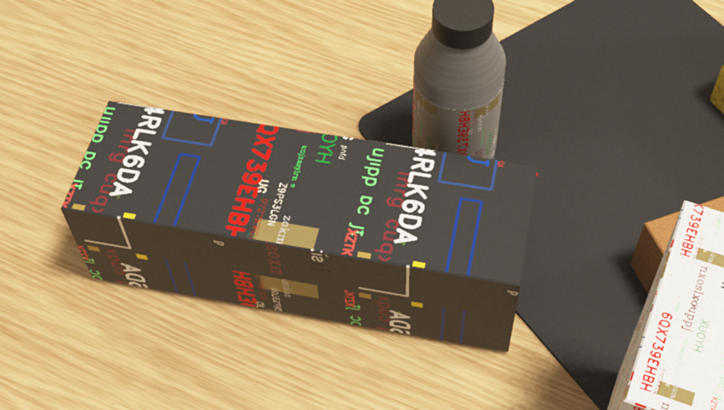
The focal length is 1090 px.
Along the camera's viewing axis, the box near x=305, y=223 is 52 cm out.
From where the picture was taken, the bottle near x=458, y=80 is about 54 cm away.
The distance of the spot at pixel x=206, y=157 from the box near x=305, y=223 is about 6 cm.
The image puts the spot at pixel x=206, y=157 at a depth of 55 cm.
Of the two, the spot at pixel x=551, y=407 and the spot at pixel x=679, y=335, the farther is the spot at pixel x=551, y=407.
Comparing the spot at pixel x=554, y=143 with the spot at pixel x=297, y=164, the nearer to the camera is the spot at pixel x=297, y=164.
